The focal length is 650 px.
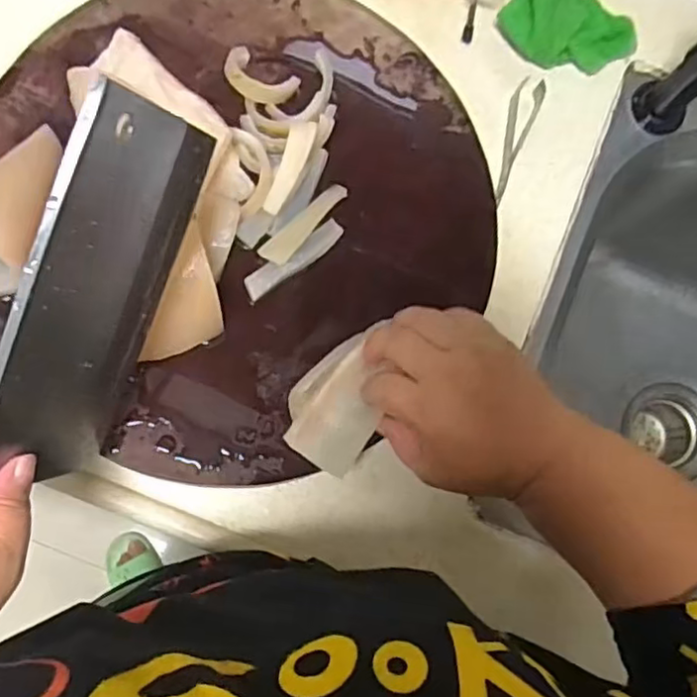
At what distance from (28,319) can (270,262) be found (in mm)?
209

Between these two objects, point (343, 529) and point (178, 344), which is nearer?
point (178, 344)

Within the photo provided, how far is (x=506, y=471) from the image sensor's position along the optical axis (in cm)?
35.9

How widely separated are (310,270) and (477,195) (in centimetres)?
13.8

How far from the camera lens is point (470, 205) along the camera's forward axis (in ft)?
1.647

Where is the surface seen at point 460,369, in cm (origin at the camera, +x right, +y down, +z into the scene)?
(6.0, 1.4, 37.0)

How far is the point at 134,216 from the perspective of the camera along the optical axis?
300 mm

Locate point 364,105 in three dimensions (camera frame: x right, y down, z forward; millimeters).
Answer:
(8, -170, 498)

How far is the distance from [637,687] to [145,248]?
0.349 metres

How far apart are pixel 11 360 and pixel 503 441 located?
9.83 inches

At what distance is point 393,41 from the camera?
524mm

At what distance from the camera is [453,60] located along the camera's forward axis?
1.917 feet

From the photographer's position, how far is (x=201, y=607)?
1.002 ft

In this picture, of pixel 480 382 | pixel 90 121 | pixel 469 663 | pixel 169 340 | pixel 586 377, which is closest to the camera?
pixel 469 663

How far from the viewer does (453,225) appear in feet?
1.617

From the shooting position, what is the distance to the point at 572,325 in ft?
2.438

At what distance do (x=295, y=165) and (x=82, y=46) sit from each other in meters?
0.182

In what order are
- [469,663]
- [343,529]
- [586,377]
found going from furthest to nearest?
[586,377]
[343,529]
[469,663]

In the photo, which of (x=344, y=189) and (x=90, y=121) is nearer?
(x=90, y=121)

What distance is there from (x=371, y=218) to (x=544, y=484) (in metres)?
0.229

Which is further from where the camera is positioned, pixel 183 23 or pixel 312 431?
pixel 183 23

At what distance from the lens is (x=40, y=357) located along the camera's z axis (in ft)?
0.927

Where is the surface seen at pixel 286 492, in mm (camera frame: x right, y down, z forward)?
(-47, 108, 468)
